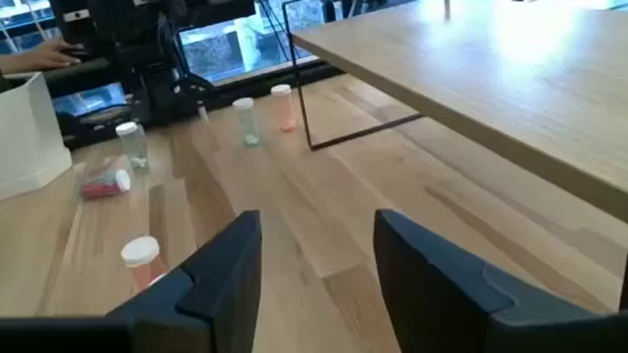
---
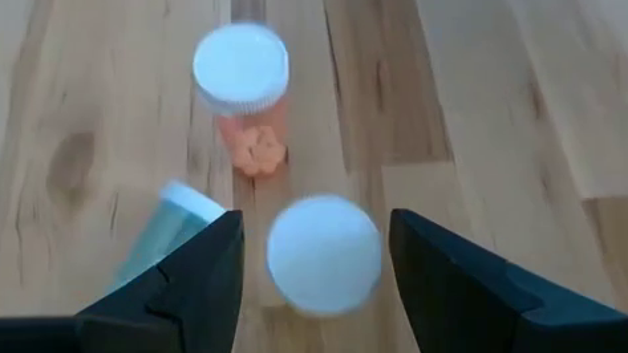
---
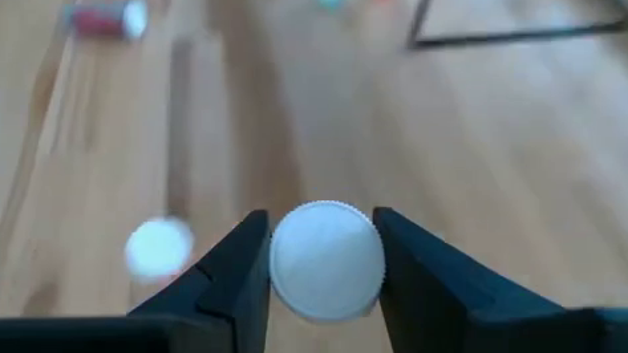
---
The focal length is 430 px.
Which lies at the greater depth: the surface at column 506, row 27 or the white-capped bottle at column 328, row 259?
surface at column 506, row 27
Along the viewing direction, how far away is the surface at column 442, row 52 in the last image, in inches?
14.2
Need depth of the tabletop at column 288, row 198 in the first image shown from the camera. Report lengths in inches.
17.6
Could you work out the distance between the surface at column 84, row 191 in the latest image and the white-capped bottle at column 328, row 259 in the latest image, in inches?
8.9
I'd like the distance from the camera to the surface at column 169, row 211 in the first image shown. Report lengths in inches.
18.2
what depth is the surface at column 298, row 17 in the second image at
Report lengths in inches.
7.6
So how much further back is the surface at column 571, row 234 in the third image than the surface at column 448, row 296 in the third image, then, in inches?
8.1
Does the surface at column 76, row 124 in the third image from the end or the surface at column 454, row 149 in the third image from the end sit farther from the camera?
surface at column 76, row 124 in the third image from the end
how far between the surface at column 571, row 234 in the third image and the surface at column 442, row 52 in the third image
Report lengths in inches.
6.8
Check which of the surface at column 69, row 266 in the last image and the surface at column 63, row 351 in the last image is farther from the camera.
surface at column 69, row 266 in the last image
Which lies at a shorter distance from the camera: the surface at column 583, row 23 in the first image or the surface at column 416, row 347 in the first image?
surface at column 416, row 347 in the first image
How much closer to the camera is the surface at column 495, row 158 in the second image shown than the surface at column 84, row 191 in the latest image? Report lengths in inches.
3.5
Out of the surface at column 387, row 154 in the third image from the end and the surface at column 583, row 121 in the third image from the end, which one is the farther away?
surface at column 387, row 154 in the third image from the end
